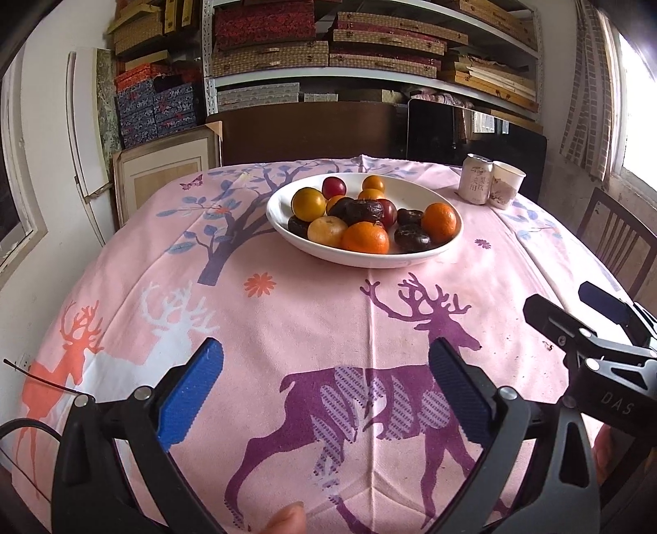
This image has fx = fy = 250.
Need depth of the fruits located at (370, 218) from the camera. 25.1 centimeters
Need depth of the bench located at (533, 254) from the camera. 28.6 centimeters
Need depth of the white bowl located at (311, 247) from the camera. 23.5 centimeters
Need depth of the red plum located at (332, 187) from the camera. 36.3 centimeters
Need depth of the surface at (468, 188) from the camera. 40.9 centimeters
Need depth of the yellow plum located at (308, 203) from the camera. 26.2 centimeters
